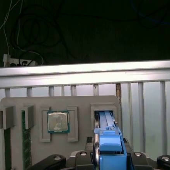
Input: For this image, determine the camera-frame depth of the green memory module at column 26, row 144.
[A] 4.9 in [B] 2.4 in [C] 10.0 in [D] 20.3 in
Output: C
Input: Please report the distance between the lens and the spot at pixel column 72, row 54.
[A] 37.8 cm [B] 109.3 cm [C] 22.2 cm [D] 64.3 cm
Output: B
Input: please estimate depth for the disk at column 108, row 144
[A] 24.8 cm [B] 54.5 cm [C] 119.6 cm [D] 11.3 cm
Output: D
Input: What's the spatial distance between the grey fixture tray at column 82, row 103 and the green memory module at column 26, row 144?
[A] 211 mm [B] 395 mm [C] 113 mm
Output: C
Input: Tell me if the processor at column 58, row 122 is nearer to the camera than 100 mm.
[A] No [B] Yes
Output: A
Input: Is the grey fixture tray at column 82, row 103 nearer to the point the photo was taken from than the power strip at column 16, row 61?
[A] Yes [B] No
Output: A
